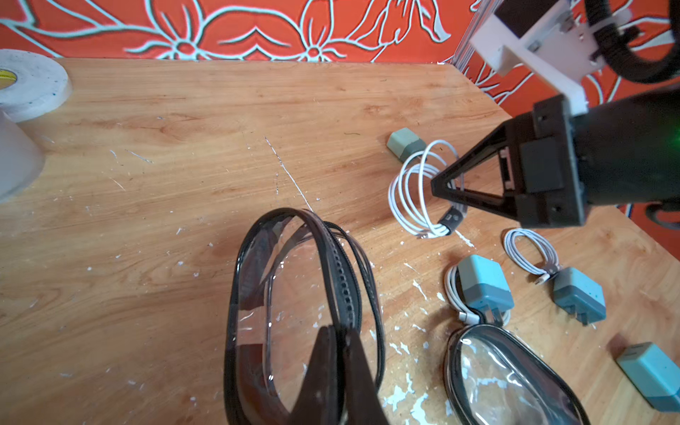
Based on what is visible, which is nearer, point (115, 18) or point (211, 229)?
point (211, 229)

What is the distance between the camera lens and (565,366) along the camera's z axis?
0.239 metres

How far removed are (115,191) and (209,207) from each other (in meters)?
0.087

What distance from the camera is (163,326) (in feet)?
0.595

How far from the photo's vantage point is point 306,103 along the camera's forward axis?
1.283 ft

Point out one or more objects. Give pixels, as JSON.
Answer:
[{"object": "open case", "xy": [241, 265]}]

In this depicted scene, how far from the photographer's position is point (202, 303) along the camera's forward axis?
0.643 feet

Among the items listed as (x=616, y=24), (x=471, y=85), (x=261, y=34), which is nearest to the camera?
(x=616, y=24)

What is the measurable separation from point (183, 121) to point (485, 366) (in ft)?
1.390

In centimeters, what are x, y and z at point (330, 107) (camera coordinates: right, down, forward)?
(-2.3, -15.4, 40.0)

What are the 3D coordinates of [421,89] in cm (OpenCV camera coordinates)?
(16.9, -23.6, 51.9)

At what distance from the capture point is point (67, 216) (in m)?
0.209

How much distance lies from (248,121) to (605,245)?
1.844 feet

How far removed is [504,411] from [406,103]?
0.443 meters

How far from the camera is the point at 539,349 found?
9.57 inches

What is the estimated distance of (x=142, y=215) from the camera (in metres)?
0.225

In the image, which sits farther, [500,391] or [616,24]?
[500,391]

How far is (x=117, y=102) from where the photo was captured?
0.297 meters
